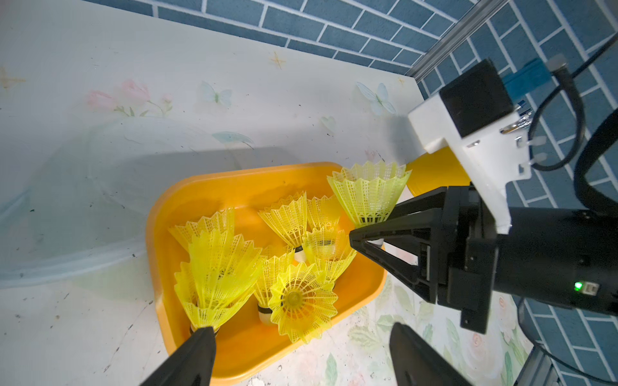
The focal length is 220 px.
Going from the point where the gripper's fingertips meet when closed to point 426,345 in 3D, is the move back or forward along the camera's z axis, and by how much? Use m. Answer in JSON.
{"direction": "back", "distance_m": 0.019}

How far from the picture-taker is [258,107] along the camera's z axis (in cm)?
33.9

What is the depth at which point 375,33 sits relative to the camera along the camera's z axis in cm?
47.5

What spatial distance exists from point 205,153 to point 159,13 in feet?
0.713

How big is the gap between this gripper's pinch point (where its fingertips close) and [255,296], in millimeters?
154

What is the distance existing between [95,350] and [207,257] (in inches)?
4.60

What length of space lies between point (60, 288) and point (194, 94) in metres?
0.244

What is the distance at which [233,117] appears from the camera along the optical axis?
1.028 feet

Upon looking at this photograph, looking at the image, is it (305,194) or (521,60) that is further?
(521,60)

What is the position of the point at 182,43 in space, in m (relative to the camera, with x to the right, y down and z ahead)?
(-0.172, -0.220, 0.311)

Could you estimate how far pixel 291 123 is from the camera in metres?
0.361

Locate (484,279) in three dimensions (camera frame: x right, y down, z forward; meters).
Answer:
(0.104, 0.039, 0.124)

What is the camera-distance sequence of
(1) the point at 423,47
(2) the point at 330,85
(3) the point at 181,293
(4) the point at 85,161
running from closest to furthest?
(3) the point at 181,293 → (4) the point at 85,161 → (2) the point at 330,85 → (1) the point at 423,47

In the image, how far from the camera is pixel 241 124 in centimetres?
31.6

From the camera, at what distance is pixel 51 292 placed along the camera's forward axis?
7.13 inches

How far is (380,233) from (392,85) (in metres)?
0.519

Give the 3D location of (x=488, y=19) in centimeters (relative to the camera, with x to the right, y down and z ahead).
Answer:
(42.7, -40.3, 49.7)

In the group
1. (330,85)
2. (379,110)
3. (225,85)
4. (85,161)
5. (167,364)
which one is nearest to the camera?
(167,364)

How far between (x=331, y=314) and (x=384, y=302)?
6.44 inches

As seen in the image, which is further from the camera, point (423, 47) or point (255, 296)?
point (423, 47)

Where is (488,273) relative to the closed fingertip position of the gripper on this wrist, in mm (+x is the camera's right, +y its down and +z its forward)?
(106, -15, 27)

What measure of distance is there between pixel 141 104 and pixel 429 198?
1.078 feet

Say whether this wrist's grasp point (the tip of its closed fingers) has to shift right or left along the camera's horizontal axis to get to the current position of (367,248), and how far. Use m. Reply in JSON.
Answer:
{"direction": "right", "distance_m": 0.058}

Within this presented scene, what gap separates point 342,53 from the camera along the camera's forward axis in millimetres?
494

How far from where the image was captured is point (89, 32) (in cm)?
25.8

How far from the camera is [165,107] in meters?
0.272
